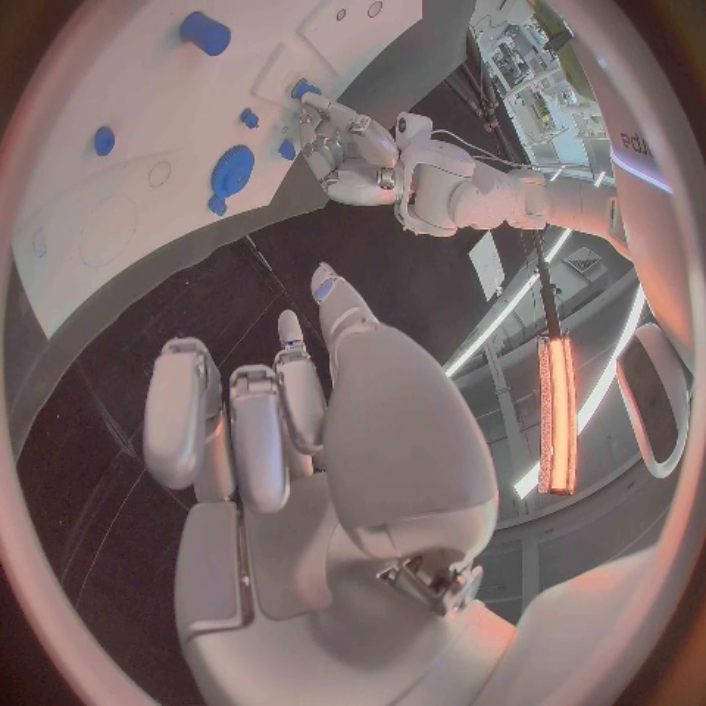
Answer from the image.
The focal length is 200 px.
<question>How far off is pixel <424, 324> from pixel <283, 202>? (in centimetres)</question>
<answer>97.8</answer>
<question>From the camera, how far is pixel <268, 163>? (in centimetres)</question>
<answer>25.0</answer>
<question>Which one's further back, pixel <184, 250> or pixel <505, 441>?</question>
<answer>pixel <505, 441></answer>
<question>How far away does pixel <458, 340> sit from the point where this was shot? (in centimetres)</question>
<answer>121.3</answer>
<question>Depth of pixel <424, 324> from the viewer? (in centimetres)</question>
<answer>115.2</answer>
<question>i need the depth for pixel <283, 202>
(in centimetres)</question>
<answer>42.0</answer>
